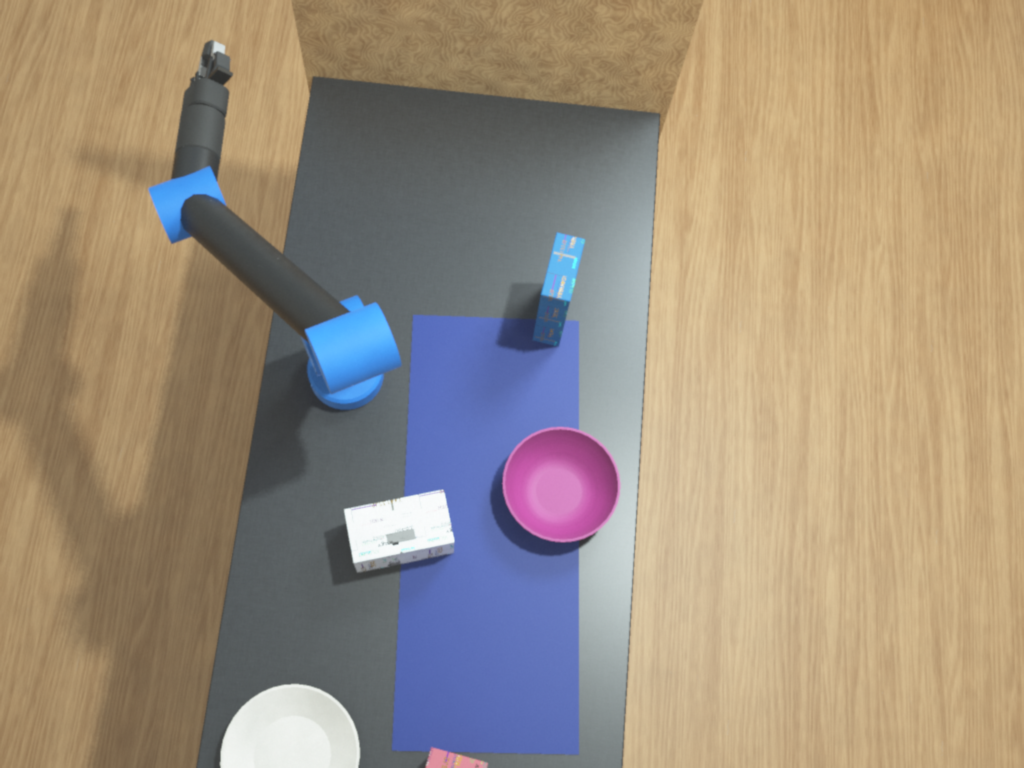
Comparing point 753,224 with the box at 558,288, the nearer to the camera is the box at 558,288.
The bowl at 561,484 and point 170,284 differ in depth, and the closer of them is the bowl at 561,484.
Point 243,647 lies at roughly 1.51 metres from the camera.
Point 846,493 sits 2.29 metres from the camera.
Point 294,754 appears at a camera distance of 1.47 metres.
